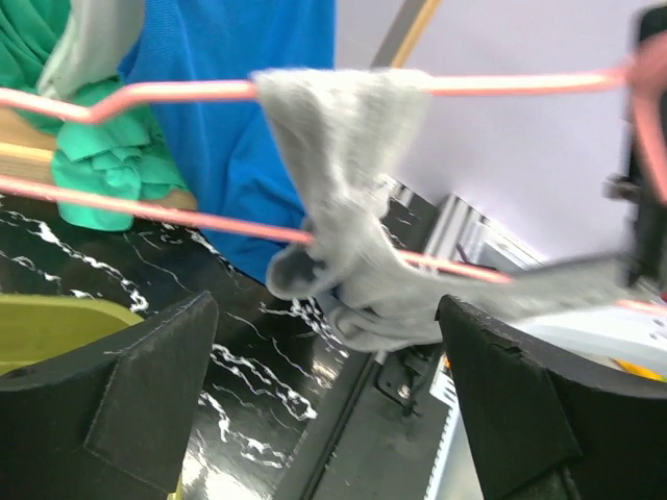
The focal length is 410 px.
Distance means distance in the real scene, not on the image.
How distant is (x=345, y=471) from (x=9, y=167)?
48.7 cm

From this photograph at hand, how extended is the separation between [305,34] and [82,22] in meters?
0.222

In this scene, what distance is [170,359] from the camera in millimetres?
106

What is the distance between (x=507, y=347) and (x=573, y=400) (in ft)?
0.089

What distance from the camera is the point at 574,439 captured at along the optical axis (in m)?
0.071

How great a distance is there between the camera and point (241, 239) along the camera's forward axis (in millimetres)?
497

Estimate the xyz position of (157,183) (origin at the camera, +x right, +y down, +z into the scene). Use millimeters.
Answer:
(-204, -81, 465)

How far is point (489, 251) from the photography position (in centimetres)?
71.6

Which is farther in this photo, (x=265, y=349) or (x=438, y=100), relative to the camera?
(x=438, y=100)

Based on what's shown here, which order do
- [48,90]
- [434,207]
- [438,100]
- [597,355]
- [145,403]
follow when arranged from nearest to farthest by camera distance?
[145,403]
[597,355]
[48,90]
[438,100]
[434,207]

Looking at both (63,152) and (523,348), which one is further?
(63,152)

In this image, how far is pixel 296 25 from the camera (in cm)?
43.9

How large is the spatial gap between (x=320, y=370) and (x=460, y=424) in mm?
198

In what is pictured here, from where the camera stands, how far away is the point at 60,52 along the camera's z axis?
1.435ft

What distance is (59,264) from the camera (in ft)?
1.421

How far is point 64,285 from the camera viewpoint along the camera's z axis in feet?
1.389

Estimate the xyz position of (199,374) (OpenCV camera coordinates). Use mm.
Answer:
(-43, 39, 130)

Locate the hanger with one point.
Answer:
(188,91)
